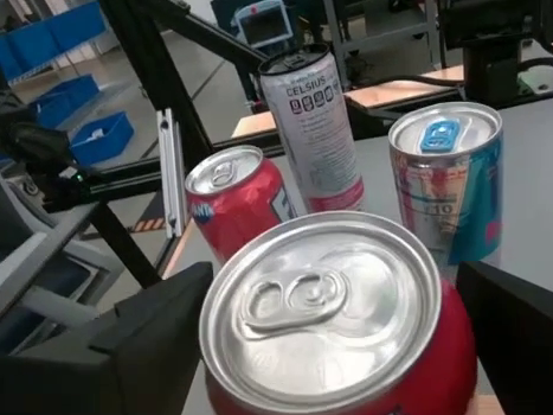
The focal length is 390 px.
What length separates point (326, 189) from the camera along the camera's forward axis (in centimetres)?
31.3

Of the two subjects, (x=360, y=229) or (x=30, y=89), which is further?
(x=30, y=89)

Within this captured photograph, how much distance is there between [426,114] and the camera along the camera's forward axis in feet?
0.658

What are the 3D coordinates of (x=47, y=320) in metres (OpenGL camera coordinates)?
(-0.567, -0.281, -0.960)

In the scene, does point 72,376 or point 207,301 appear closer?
point 72,376

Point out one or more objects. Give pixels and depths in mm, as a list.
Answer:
- blue can [449,173]: 170 mm
- silver-grey can [313,114]: 275 mm

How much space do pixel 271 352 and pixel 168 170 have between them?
408 millimetres

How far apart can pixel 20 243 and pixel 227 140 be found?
80.0 centimetres

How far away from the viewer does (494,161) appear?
0.559 ft

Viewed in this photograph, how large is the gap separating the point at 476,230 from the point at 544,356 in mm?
129

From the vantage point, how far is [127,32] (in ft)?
1.347

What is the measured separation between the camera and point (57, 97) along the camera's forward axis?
3.595m

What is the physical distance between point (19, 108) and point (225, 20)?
6.966 ft

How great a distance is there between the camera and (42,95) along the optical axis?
12.080 feet

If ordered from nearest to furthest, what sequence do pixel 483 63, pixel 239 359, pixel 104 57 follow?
pixel 239 359, pixel 483 63, pixel 104 57

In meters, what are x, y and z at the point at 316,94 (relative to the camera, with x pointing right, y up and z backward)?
(0.028, 0.079, -0.268)

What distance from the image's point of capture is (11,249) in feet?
3.651

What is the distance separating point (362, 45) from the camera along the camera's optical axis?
8.220ft
